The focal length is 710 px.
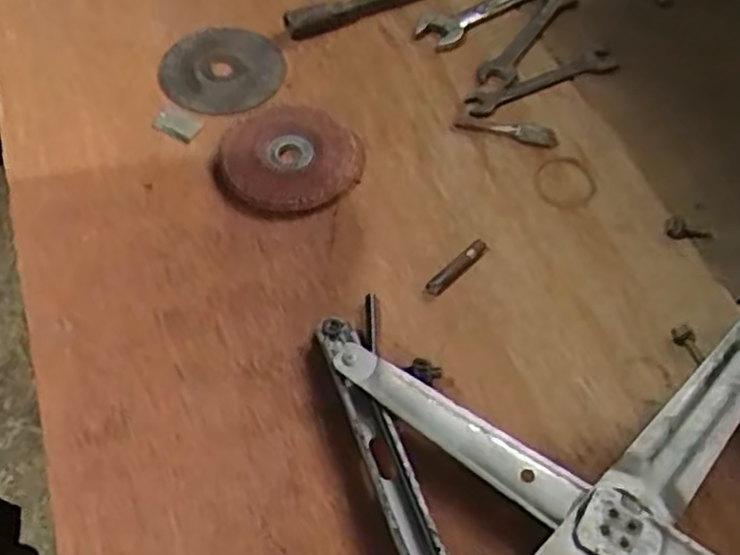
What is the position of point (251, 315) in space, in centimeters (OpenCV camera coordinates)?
(-6.6, 2.1, 40.0)

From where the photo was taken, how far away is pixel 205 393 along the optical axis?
0.376 m

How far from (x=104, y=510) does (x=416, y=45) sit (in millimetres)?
370

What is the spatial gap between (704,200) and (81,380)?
15.16 inches

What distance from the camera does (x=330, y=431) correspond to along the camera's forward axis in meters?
0.367

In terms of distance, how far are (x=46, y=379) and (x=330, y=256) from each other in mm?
168

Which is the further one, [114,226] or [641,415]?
[114,226]

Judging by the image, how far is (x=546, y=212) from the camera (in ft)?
1.463

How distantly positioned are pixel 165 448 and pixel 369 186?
20.2cm

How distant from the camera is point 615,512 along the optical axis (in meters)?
0.326

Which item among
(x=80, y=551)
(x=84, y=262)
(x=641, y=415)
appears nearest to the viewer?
(x=80, y=551)

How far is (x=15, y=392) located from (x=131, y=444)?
3.761 feet

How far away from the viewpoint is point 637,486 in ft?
1.099

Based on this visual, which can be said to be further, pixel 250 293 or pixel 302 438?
pixel 250 293

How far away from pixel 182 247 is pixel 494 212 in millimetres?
191

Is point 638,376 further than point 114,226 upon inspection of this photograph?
No

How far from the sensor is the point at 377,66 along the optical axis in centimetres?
50.3

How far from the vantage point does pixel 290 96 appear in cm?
48.8

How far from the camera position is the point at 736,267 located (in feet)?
1.401

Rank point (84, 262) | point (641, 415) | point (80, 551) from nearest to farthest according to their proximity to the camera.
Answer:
1. point (80, 551)
2. point (641, 415)
3. point (84, 262)

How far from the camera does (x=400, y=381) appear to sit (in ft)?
1.188

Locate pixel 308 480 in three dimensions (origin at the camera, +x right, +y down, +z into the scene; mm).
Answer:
(-30, 100, 351)

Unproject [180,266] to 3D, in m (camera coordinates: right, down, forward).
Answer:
(-0.111, -0.007, 0.417)
